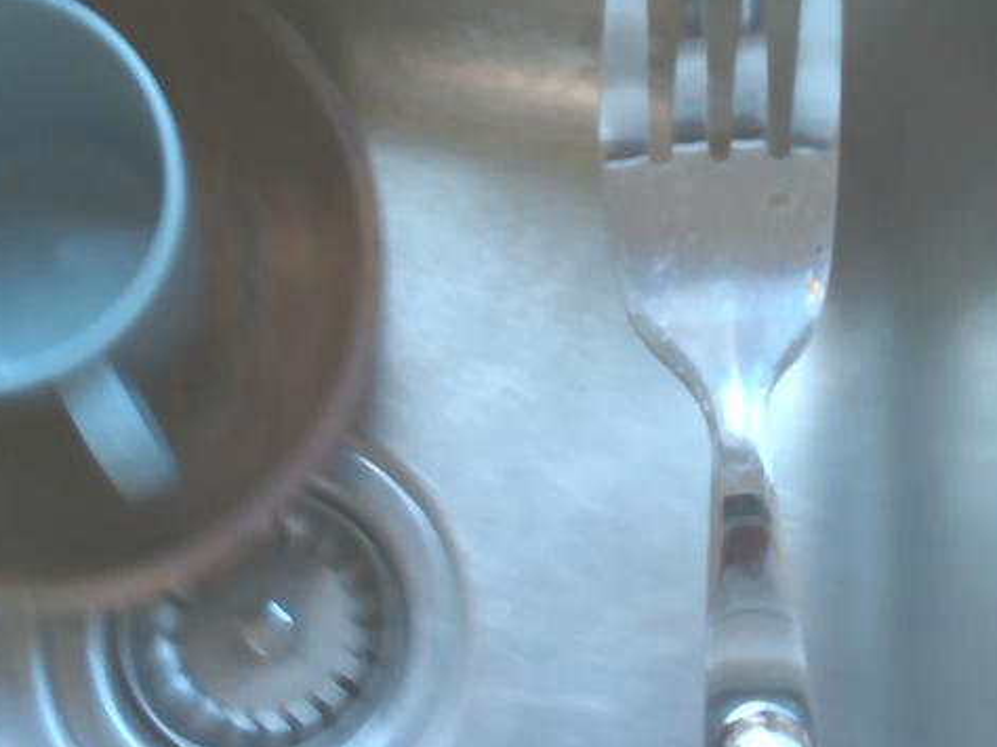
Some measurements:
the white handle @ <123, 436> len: 33 mm
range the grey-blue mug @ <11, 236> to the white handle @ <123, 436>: 98 mm
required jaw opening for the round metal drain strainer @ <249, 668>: 75 mm
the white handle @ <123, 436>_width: 15 mm
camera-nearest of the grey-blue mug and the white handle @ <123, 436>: the white handle
